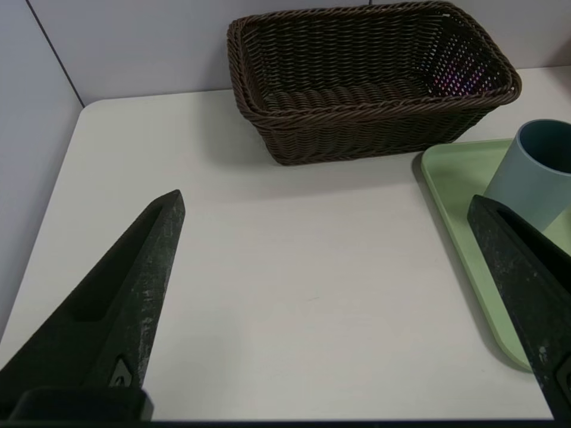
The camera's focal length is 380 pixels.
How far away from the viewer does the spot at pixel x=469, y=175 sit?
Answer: 43.9 cm
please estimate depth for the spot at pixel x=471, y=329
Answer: 33.0 cm
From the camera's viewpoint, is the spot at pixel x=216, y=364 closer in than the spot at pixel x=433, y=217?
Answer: yes
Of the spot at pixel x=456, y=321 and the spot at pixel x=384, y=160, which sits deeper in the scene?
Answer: the spot at pixel x=384, y=160
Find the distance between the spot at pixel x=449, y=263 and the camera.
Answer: 37.1 cm
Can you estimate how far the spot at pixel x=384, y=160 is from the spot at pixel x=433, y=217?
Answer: 9.7 cm
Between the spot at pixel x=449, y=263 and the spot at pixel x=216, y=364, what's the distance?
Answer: 23.8 cm
